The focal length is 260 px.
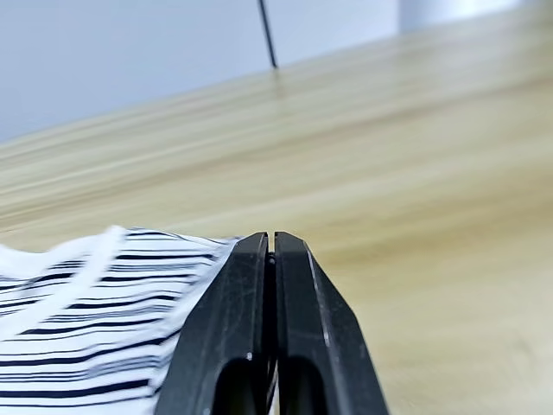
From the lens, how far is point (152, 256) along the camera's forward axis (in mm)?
187

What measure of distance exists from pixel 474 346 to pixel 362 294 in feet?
0.155

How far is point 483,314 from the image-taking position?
0.112m

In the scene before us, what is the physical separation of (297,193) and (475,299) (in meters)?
0.139

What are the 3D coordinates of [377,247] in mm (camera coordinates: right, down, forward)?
(61, 15, 155)

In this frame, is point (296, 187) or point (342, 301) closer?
point (342, 301)

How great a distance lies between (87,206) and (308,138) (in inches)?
10.34

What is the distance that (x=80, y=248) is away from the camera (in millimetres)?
207

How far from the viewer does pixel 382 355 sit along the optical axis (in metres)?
0.109

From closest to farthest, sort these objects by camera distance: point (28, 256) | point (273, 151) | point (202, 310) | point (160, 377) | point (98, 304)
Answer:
1. point (202, 310)
2. point (160, 377)
3. point (98, 304)
4. point (28, 256)
5. point (273, 151)

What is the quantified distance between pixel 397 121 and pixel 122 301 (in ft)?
1.009

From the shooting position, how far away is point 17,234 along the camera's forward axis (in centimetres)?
27.9

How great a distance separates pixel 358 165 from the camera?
0.235 m

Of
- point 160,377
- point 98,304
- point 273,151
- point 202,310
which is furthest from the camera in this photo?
point 273,151

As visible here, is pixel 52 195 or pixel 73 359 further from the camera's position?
pixel 52 195

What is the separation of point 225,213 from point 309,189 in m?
0.075

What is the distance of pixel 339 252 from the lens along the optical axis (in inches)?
6.27

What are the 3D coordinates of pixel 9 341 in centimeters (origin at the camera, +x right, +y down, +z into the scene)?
(-15.8, 7.2, 15.3)

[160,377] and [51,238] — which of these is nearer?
[160,377]

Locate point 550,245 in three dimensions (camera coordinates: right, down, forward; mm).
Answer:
(139, 12, 130)

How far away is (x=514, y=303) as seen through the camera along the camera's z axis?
0.113 meters

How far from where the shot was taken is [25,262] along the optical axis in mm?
216

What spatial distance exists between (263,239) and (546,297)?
0.413 feet
